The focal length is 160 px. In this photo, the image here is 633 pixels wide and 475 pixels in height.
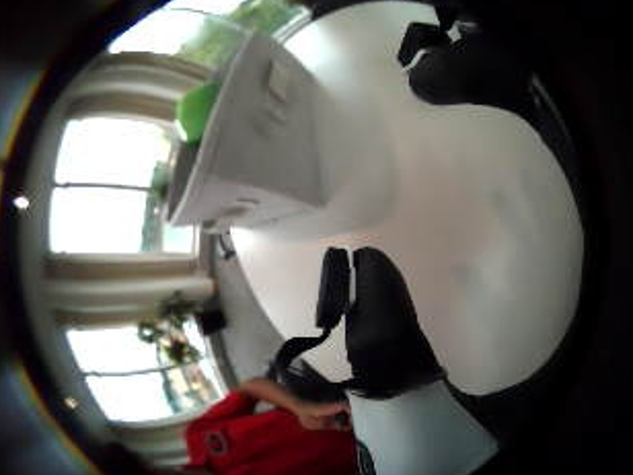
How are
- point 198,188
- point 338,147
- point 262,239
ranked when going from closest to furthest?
point 198,188, point 338,147, point 262,239

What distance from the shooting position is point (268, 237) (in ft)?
0.824

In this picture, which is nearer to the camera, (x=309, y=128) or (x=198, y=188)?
(x=198, y=188)

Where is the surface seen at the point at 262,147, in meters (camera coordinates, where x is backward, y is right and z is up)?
(-0.121, -0.046, 0.081)

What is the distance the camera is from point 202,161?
0.078 metres

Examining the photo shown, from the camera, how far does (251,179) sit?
11.3 centimetres

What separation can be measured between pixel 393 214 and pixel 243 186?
14.5cm

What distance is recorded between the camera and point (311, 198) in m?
0.183

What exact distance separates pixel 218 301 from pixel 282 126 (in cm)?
206.5

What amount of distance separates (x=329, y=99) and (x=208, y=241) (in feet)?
6.904

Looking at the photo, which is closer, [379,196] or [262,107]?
[262,107]

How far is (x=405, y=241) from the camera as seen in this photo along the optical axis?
15.1 centimetres

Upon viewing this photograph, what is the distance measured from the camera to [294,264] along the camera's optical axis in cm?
22.2

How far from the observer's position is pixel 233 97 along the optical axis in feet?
0.292

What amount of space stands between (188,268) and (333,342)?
2.194m

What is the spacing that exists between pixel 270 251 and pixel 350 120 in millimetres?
227

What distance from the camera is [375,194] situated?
0.548 ft

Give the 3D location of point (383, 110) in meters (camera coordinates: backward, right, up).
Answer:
(-0.153, 0.090, 0.151)

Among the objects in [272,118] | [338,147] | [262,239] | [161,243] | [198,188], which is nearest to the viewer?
[198,188]

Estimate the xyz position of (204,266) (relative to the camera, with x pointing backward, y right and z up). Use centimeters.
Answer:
(-170.5, -141.4, -40.5)

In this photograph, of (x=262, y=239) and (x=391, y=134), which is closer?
(x=391, y=134)

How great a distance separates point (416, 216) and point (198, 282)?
2.082m

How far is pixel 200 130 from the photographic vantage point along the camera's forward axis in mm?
182
